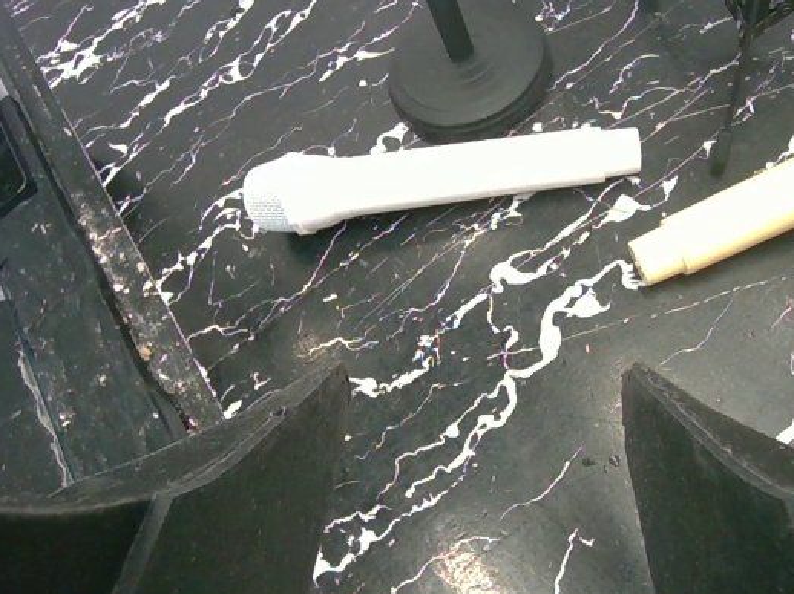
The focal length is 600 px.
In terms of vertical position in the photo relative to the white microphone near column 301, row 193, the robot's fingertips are further down.
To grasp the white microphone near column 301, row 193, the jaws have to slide left.
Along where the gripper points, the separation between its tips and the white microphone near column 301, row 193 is 7.5 in.
